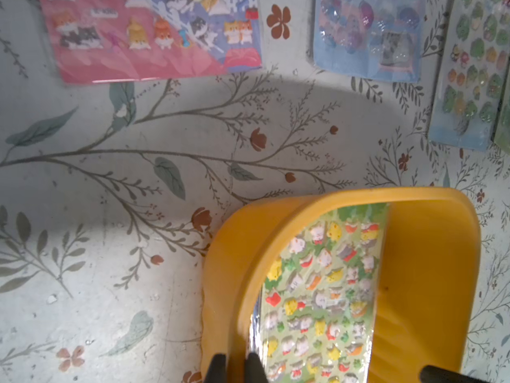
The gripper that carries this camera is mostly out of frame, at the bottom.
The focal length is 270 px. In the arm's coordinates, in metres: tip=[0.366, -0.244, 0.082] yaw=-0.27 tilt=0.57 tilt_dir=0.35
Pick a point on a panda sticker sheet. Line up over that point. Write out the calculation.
Panda sticker sheet: at (134, 23)
Going straight down, the gripper lands at: (180, 295)
Offset right in the image ~ -0.018 m
Offset up in the image ~ 0.123 m
Image right, in the arm's axes = (cos(yaw), sin(yaw)) = (cos(-0.27), sin(-0.27)) = (0.964, -0.267)
Image up, in the arm's axes = (-sin(yaw), cos(yaw)) = (0.267, 0.964)
Move = offset right * image right + offset up * image up = -0.018 * (0.964, -0.267) + 0.123 * (0.267, 0.964) = (0.015, 0.123) m
Goal = tip + move = (0.366, -0.244) + (0.015, 0.123) = (0.381, -0.121) m
Distance to move = sqrt(0.015**2 + 0.123**2) = 0.124 m
Lined up before moving (within 0.02 m)? 0.124 >= 0.02, so no
